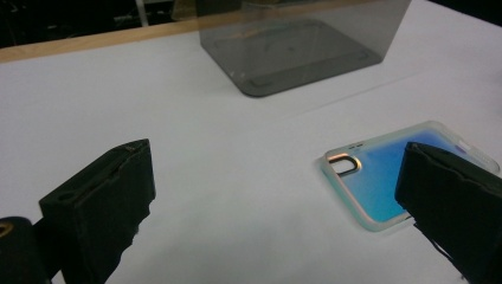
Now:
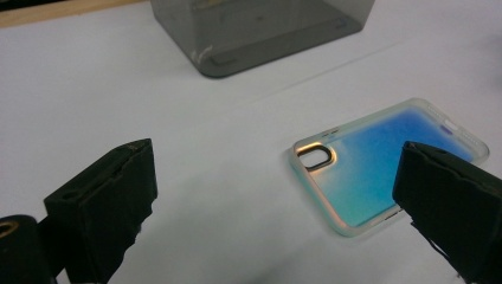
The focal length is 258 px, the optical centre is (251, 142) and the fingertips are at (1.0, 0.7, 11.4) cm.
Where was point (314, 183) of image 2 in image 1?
[344, 185]
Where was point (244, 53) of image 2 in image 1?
[279, 77]
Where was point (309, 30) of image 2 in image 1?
[335, 60]
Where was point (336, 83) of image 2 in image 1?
[360, 105]
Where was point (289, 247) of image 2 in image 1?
[317, 241]
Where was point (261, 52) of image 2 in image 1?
[293, 77]
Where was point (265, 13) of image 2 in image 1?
[296, 45]
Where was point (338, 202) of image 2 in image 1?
[364, 202]
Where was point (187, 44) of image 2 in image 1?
[232, 67]
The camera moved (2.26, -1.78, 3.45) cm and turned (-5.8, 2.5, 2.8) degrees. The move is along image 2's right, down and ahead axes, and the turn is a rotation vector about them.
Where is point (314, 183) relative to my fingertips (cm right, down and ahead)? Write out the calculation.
Same point in image 1: (344, 185)
Lens distortion: small
Without the rotation = (344, 185) rotated by (5.8, -2.5, -2.8) degrees = (332, 154)
Disparity in y = 154 - 183 = -29 px
Pixels from centre = 154 - 142 = 12 px
Depth = (focal length * move down - pixels from centre * move ahead) / disparity = (258 * (-1.78) - 12 * 3.45) / (-29) = (-459.24 - 41.4) / (-29) = -500.64 / (-29) = 17.3 cm
Right of the camera = (x - centre x) * depth / focal length = (314 - 251) * 17.3 / 258 = 4.2 cm
Down from the camera = (y - centre y) * depth / focal length = (183 - 142) * 17.3 / 258 = 2.7 cm
From the fingertips = (right, down, depth) - fingertips = (4.2, 2.7, 17.3) - (1.0, 0.7, 11.4) = (3.2, 2.0, 5.9) cm
Between the fingers? no
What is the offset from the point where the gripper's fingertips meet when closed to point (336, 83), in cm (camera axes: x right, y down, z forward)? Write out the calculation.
Same point in image 1: (360, 105)
Lens distortion: small
Without the rotation = (360, 105) rotated by (5.8, -2.5, -2.8) degrees = (346, 74)
Disparity in x = 346 - 336 = 10 px
Pixels from centre = 346 - 251 = 95 px
Depth = (focal length * move right - pixels from centre * move ahead) / disparity = (258 * 2.26 - 95 * 3.45) / 10 = (583.08 - 327.75) / 10 = 255.33 / 10 = 25.5 cm
Right of the camera = (x - centre x) * depth / focal length = (336 - 251) * 25.5 / 258 = 8.4 cm
Down from the camera = (y - centre y) * depth / focal length = (83 - 142) * 25.5 / 258 = -5.8 cm
From the fingertips = (right, down, depth) - fingertips = (8.4, -5.8, 25.5) - (1.0, 0.7, 11.4) = (7.4, -6.5, 14.1) cm
Between the fingers? no
